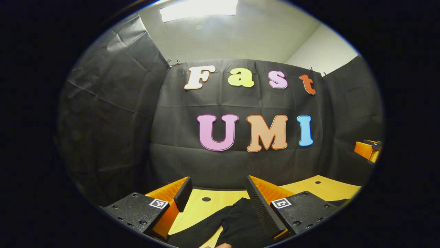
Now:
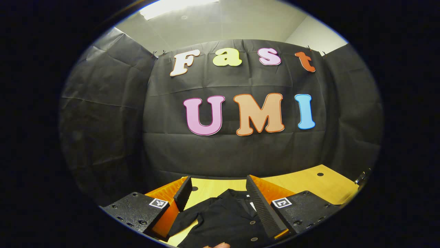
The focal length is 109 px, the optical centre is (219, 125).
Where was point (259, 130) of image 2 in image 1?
[266, 147]
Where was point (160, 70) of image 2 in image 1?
[173, 81]
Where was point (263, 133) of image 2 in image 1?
[269, 150]
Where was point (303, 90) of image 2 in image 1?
[304, 112]
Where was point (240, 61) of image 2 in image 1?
[252, 83]
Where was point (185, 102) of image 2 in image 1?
[198, 118]
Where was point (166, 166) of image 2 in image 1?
[173, 178]
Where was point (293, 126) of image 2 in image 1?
[295, 144]
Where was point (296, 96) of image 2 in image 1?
[298, 117]
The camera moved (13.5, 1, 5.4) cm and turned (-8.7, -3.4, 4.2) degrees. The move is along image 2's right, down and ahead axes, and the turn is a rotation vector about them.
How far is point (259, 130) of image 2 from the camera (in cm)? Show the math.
Match in image 1: (266, 147)
Lens distortion: too large to triangulate
Estimated depth: about 65.8 cm
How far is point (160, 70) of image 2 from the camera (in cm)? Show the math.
Match in image 1: (173, 81)
Lens distortion: too large to triangulate
Estimated depth: about 81.9 cm
